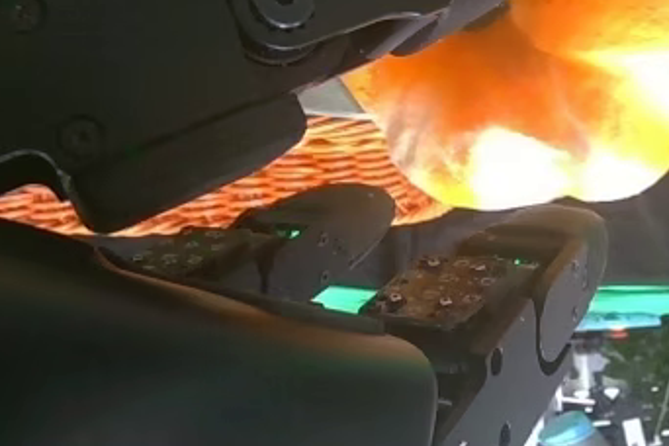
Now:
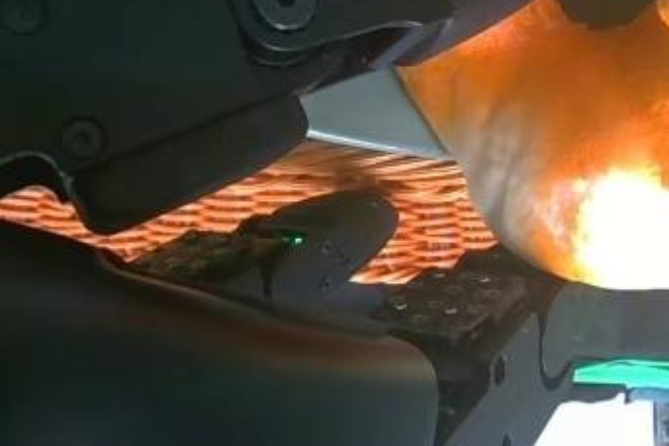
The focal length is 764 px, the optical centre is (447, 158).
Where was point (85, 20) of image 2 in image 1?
on the gripper
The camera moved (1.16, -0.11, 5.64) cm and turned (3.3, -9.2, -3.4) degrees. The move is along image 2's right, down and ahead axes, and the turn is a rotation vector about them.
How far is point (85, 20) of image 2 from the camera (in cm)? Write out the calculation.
Match in image 1: it moves with the camera, so can't triangulate
Depth by eye: about 7.0 cm
